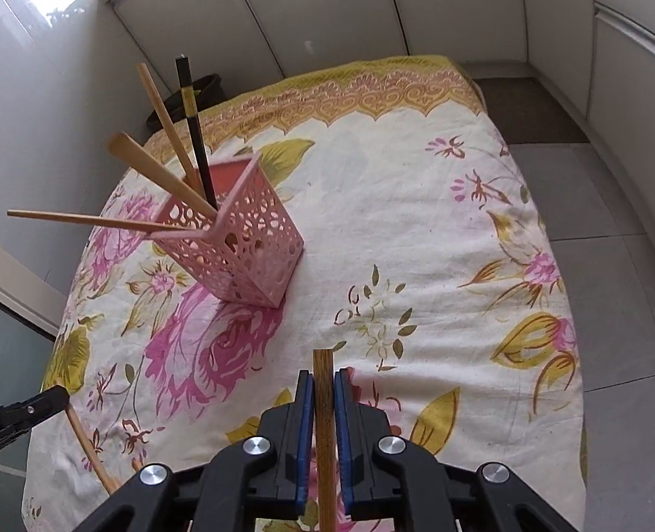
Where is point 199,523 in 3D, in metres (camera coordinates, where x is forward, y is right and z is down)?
(0.045, -0.024, 0.048)

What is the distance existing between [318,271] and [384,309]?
0.221 feet

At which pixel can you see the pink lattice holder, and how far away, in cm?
[244, 246], 21.9 cm

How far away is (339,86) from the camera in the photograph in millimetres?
449

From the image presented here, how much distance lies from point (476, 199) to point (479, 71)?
3.063 feet

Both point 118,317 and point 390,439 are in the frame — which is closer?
point 390,439

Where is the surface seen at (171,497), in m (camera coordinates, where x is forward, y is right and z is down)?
(0.055, -0.035, 0.051)

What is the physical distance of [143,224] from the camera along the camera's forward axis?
0.208 m

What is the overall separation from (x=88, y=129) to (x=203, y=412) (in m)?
0.831

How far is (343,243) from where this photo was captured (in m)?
0.279

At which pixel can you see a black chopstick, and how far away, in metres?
[193,122], 0.182 metres

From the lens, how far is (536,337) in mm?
180

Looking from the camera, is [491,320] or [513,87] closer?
[491,320]

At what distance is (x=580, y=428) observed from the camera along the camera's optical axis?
0.138 m

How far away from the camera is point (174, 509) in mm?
54

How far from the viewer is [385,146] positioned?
335mm

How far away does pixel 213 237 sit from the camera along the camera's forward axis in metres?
0.192

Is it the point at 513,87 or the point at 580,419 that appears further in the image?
the point at 513,87

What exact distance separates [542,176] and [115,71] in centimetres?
119.2
